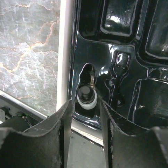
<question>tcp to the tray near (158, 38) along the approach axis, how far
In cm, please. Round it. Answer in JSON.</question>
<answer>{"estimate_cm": 4}</answer>
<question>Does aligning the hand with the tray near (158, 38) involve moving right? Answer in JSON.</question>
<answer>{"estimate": true}</answer>
